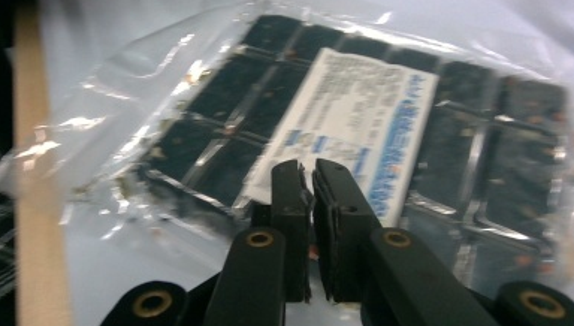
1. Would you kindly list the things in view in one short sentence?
I can see black gripper fingers, a clear plastic package, dark rectangular pieces, a white and blue label and a pale surface.
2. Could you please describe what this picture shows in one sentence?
A black two-fingered gripper is held in front of a clear plastic package of dark rectangular pieces with a white and blue printed label, lying on a pale surface.
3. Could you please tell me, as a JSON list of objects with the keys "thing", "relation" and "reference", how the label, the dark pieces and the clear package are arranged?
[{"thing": "dark rectangular pieces", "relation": "in", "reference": "clear plastic package"}, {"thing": "white and blue label", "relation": "on top of", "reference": "dark rectangular pieces"}, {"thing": "clear plastic package", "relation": "on", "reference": "pale surface"}]
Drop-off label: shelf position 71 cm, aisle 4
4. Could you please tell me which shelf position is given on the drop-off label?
The shelf position given is 71 cm.
5. What's farther from the viewpoint: the white printed label at (352,132) or the point at (298,183)?
the white printed label at (352,132)
